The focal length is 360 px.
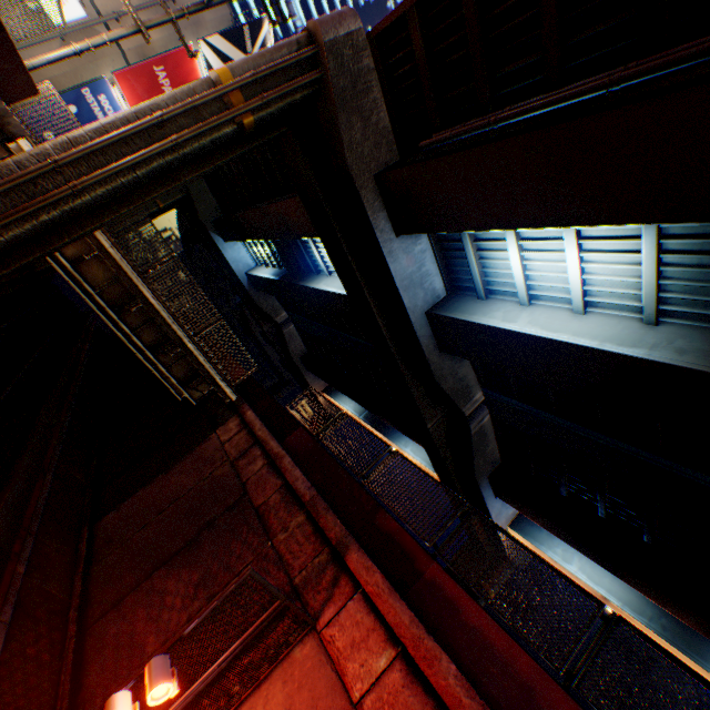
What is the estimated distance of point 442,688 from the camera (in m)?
4.83

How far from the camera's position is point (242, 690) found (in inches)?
237

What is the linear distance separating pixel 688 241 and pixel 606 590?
18929 mm

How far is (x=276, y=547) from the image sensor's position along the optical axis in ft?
26.0

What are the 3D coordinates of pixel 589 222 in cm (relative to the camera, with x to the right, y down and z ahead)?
(491, -277, 743)

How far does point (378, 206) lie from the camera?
1202 centimetres

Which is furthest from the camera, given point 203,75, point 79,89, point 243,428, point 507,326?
point 203,75

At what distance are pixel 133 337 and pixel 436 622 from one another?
13098mm

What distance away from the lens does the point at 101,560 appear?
10.1 m

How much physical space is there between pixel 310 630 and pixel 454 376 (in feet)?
39.3

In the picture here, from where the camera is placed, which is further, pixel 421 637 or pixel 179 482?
pixel 179 482

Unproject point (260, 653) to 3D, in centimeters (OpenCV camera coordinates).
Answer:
(-170, 537, 637)

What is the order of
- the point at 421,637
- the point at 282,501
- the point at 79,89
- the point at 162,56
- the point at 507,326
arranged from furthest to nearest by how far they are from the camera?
the point at 162,56 > the point at 79,89 > the point at 507,326 > the point at 282,501 > the point at 421,637

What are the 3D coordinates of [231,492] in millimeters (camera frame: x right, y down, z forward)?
(-3512, 3890, 10078)

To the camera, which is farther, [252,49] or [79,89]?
[252,49]

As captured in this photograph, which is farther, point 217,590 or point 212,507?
point 212,507

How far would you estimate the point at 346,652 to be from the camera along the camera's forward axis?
578 cm

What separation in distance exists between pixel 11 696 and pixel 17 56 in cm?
1178

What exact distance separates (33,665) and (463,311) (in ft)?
47.5

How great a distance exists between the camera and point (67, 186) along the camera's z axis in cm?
803

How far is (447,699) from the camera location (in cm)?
472

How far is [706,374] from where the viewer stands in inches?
296

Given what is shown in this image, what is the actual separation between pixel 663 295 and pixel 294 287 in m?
21.5
